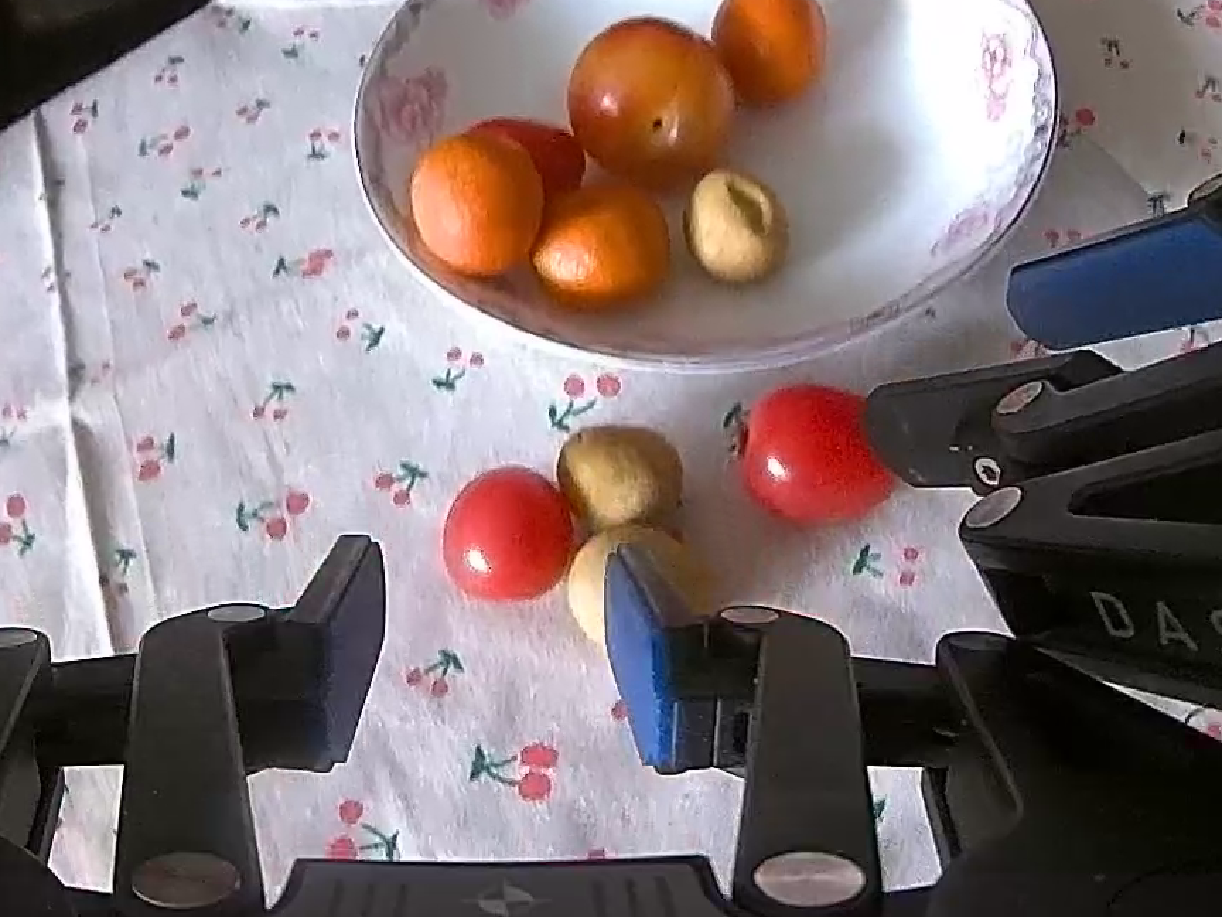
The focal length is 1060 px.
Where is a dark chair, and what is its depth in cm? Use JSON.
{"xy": [53, 20], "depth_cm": 41.0}
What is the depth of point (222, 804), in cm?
6.9
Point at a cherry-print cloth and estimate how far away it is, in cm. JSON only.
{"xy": [166, 360], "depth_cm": 27.7}
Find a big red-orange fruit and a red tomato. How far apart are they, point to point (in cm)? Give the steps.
Big red-orange fruit: at (649, 101), depth ≈ 24.4 cm
Red tomato: at (508, 537), depth ≈ 20.7 cm
Gap across the image ≈ 10.0 cm
Depth gap = 24.4 - 20.7 = 3.7 cm
Straight-line distance = sqrt(gap across the image^2 + depth gap^2) = sqrt(10.0^2 + 3.7^2) = 10.7 cm
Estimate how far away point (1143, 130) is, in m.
0.251
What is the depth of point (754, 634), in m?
0.103
